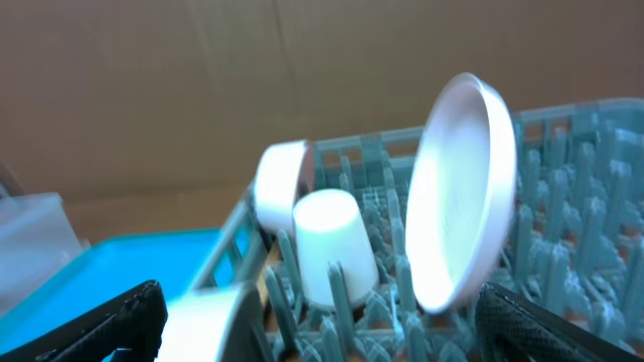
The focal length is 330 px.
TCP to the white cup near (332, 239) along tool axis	15.0 centimetres
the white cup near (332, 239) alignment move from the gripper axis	1.0 centimetres right, then 8.4 centimetres down
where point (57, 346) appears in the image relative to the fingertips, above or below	below
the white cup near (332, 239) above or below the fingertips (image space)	above
